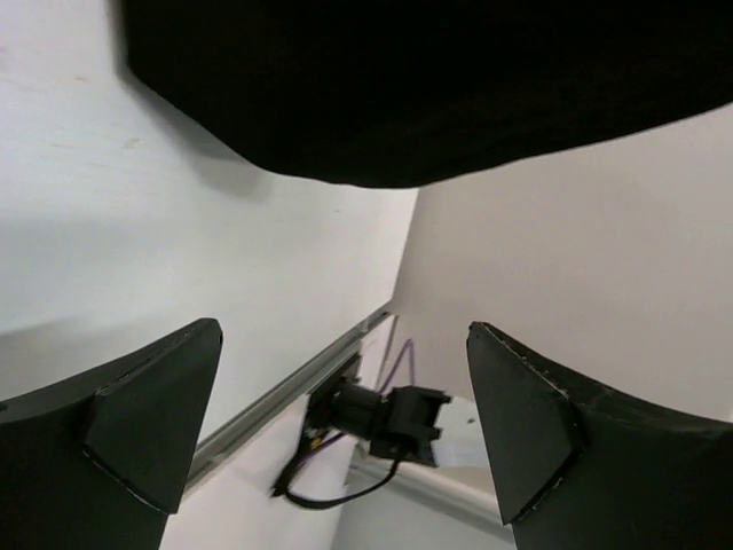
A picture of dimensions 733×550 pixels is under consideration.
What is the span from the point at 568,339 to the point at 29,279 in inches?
28.48

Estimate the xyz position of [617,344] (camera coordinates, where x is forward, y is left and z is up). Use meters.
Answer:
(0.688, -0.401, -0.100)

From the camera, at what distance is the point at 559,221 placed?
0.68m

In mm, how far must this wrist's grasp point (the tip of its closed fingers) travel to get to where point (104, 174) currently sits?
107

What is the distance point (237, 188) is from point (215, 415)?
0.512ft

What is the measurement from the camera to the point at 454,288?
2.489 feet

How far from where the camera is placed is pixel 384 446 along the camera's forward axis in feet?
1.65

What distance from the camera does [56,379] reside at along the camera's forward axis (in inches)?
6.82

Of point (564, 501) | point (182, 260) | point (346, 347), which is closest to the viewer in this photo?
point (564, 501)

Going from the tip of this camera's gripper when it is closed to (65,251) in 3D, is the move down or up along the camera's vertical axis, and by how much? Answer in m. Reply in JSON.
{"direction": "up", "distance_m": 0.027}

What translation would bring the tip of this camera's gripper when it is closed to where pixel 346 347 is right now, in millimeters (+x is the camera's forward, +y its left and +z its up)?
(450, 10, -74)

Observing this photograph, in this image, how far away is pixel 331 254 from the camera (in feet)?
1.42

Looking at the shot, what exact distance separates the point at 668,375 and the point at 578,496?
748mm

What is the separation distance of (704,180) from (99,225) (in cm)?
73.2

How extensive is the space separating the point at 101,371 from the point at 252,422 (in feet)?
0.97

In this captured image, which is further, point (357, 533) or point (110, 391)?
point (357, 533)

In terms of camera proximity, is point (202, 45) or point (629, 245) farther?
point (629, 245)

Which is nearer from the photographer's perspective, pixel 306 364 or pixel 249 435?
pixel 249 435

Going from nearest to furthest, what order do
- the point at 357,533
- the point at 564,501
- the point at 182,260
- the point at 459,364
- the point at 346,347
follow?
1. the point at 564,501
2. the point at 182,260
3. the point at 346,347
4. the point at 459,364
5. the point at 357,533

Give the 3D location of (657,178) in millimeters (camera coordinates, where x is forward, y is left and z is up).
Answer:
(628, -424, 143)

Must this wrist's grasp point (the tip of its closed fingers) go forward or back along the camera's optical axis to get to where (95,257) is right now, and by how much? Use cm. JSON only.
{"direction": "forward", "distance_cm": 2.5}

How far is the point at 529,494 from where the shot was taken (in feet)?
0.31

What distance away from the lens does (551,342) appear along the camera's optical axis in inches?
28.41

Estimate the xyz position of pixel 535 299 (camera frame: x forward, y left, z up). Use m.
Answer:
(0.717, -0.284, -0.032)

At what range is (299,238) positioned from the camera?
35.3 cm

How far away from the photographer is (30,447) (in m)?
0.07

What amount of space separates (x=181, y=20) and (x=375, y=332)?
579 millimetres
